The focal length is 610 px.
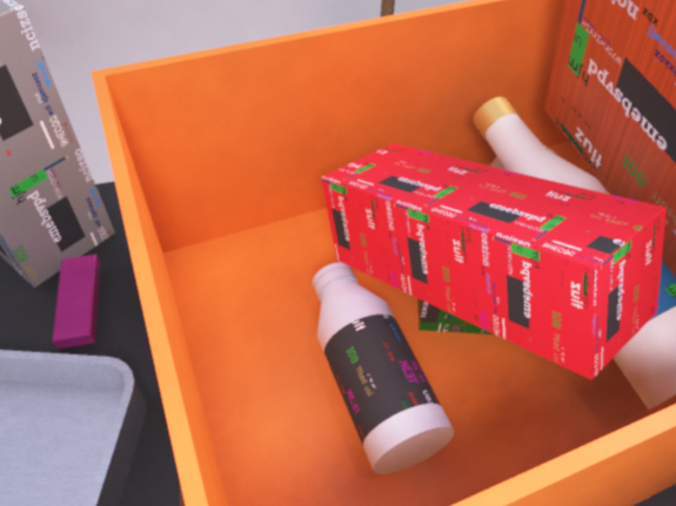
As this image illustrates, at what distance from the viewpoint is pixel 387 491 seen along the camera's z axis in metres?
0.38

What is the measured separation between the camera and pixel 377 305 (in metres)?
0.40

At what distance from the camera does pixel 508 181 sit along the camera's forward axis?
35.5cm

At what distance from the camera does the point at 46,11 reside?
220.7 centimetres

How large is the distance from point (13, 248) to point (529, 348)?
0.35 metres

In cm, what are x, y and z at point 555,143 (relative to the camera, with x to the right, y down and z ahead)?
(20.8, -10.5, 57.5)

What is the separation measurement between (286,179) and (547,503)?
30.7 cm

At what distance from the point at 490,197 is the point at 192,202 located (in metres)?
0.23

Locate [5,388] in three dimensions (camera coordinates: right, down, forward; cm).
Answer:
(-22.0, 8.9, 42.3)

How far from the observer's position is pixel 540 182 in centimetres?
34.7

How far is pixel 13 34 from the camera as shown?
1.169 ft

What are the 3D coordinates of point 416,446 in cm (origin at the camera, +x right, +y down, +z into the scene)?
(4.6, 11.2, 36.2)

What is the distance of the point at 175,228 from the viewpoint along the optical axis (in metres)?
0.47

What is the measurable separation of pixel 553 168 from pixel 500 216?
4.36 inches

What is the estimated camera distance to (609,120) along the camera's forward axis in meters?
0.38

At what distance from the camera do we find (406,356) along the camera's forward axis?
1.250 feet
